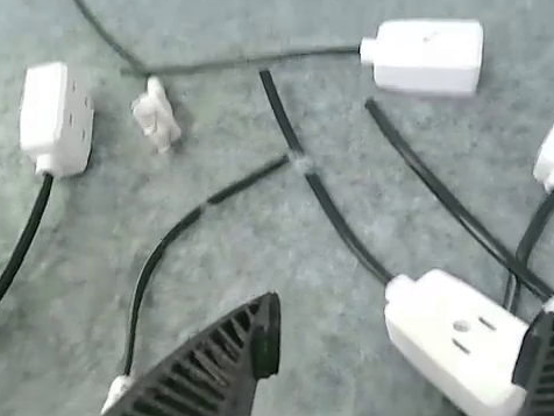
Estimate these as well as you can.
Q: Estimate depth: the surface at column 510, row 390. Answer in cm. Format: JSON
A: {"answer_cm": 14.7}
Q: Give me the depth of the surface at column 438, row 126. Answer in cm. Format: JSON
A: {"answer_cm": 24.5}
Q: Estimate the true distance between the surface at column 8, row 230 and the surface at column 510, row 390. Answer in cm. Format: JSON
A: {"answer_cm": 22.5}
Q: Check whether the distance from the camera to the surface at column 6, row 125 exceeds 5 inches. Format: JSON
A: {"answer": true}
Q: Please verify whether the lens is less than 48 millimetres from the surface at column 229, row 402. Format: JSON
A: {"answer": false}
